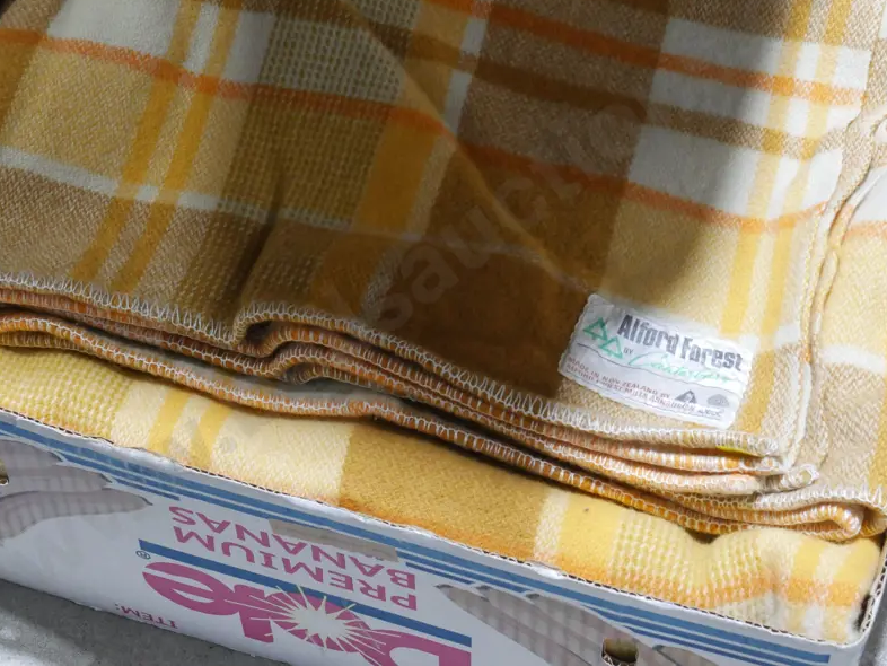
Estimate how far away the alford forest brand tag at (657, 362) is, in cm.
95.8
